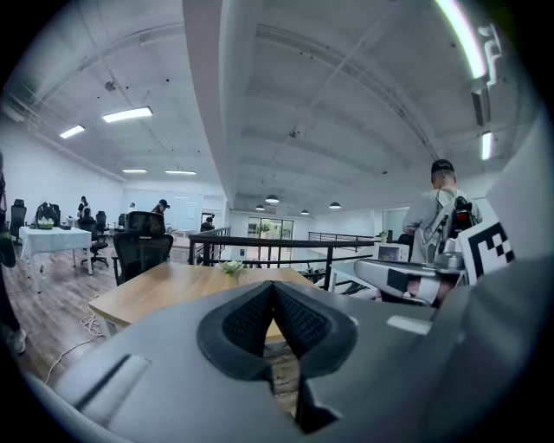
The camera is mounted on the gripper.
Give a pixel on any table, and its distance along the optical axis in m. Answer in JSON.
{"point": [165, 290], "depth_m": 0.5}
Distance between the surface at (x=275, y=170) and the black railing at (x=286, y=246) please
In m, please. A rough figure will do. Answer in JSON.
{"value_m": 4.7}
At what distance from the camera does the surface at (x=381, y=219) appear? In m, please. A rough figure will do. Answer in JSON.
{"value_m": 5.8}
